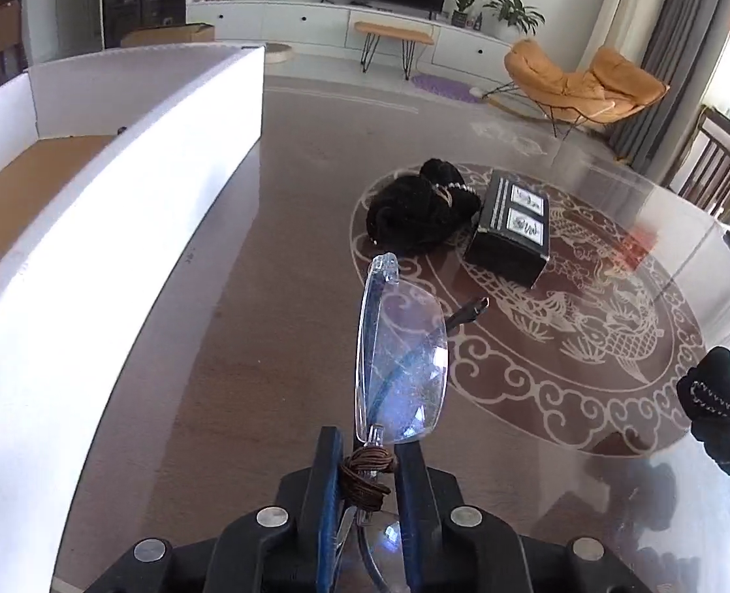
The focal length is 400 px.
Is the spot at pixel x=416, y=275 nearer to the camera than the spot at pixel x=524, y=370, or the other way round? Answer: the spot at pixel x=524, y=370
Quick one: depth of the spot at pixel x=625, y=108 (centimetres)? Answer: approx. 168.7cm
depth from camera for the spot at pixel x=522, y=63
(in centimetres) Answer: approx. 176.1cm
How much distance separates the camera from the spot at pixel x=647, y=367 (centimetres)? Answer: approx. 25.0cm
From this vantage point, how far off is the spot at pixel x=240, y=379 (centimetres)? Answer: approx. 19.3cm
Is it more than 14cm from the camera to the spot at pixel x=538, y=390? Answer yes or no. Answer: yes
